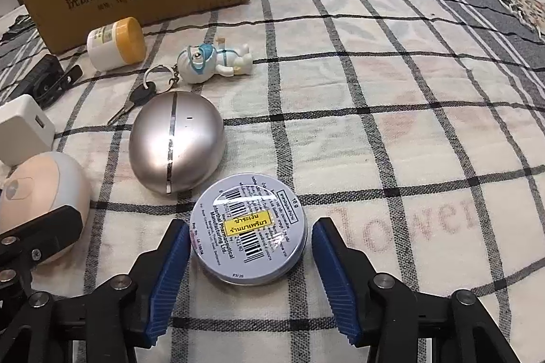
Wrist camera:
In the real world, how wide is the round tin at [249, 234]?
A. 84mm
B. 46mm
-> B
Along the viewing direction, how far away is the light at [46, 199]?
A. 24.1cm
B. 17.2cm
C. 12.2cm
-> C
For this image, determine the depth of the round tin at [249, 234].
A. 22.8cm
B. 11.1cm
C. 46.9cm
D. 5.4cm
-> B
